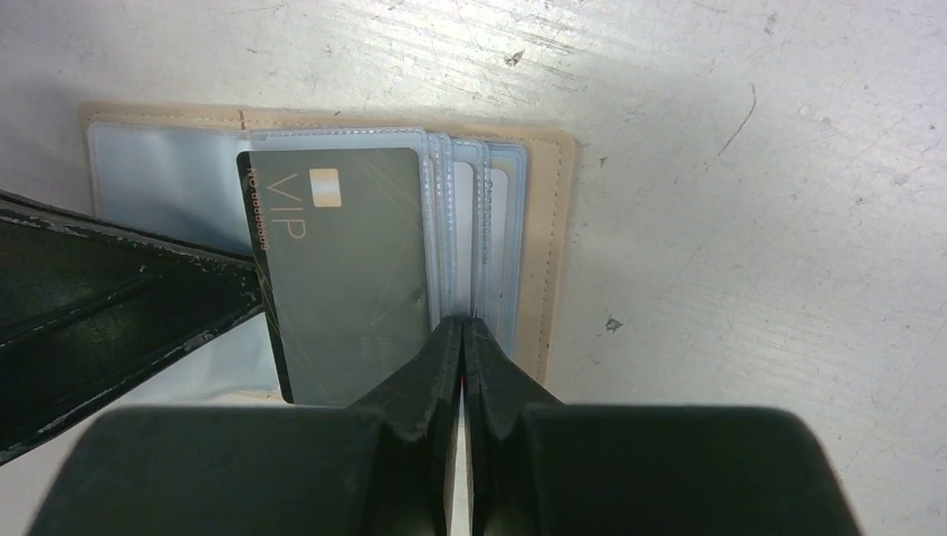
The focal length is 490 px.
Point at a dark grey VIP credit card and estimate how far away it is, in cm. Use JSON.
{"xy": [333, 198], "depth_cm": 14.2}
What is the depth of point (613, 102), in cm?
13.6
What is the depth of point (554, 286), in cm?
15.5
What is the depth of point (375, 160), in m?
0.14
